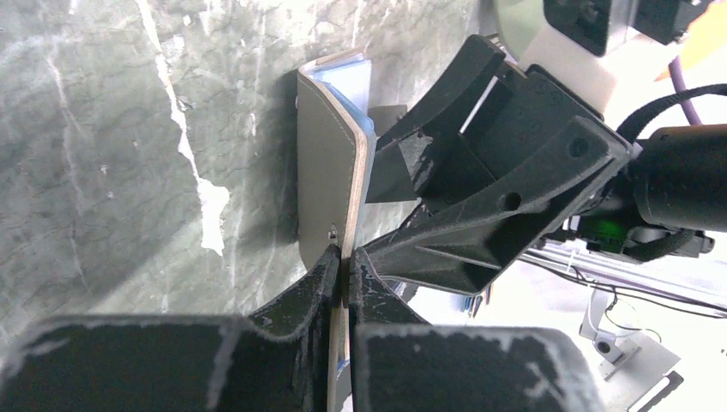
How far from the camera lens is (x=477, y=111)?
0.196m

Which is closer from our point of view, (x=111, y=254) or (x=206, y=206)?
(x=111, y=254)

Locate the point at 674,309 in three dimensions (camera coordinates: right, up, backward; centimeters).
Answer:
(62.2, -20.2, -73.0)

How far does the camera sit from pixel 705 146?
180 mm

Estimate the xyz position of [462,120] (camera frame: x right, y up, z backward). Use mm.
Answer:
(54, 47, -199)

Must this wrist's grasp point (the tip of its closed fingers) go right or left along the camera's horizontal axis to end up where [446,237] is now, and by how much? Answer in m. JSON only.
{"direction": "right", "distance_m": 0.046}

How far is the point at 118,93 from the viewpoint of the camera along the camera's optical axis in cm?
12.0

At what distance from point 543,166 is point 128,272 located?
0.170 m

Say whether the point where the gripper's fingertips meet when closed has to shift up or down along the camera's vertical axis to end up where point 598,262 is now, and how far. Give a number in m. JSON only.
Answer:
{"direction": "down", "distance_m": 0.094}

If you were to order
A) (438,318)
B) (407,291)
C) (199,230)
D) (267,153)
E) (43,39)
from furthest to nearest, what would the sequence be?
(438,318) → (407,291) → (267,153) → (199,230) → (43,39)

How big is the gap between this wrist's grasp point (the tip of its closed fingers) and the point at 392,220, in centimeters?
20.4

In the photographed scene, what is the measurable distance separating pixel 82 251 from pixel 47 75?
0.180 feet

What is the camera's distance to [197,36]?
140 millimetres

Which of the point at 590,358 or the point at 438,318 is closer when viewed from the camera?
the point at 438,318

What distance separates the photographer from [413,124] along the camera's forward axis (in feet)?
0.641

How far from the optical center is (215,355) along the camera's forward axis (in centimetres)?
3.2

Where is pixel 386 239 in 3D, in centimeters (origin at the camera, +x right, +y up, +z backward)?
(1.1, -1.4, -16.8)

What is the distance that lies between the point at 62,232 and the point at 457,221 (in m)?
0.147

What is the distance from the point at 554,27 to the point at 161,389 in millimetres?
210

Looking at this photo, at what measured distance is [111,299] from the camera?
13.4 centimetres

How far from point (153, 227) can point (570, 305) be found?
1.127 meters

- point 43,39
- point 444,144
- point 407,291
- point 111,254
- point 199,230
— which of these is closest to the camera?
point 43,39

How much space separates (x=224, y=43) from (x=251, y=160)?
5.2cm

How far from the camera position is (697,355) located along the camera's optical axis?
0.732 meters

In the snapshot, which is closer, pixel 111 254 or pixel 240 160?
pixel 111 254

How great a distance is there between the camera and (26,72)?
0.099m

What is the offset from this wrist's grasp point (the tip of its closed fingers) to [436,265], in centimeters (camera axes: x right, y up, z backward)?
(4.4, -1.2, -4.1)
